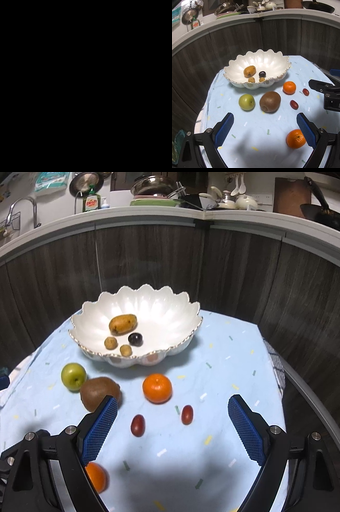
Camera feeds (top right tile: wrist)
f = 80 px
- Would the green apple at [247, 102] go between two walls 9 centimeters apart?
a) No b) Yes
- b
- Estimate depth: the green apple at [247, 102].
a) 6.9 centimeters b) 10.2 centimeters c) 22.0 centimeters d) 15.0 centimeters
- c
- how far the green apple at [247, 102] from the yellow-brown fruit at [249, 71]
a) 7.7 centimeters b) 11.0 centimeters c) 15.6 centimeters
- c
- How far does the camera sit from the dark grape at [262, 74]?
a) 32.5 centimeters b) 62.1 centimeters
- a
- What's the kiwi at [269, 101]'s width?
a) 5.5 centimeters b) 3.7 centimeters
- a
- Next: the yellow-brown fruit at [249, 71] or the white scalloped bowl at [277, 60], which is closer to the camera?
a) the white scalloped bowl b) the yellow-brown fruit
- b
